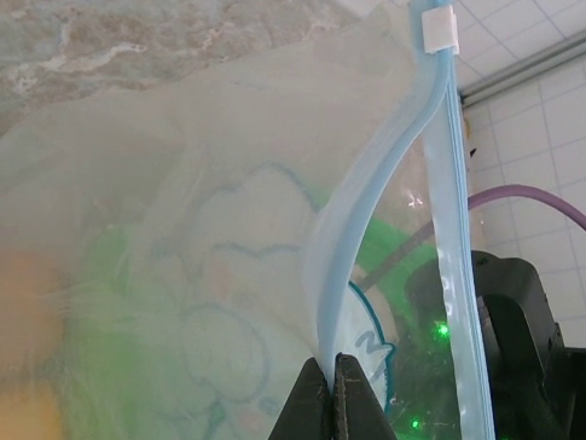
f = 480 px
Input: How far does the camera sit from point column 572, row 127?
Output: Approx. 77.9 centimetres
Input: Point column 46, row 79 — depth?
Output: Approx. 35.5 centimetres
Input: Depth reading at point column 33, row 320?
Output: Approx. 29.9 centimetres
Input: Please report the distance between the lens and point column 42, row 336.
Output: Approx. 29.9 centimetres
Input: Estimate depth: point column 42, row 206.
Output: Approx. 32.5 centimetres
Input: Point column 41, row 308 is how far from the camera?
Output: Approx. 30.5 centimetres
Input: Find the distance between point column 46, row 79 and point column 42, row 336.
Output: Approx. 18.4 centimetres
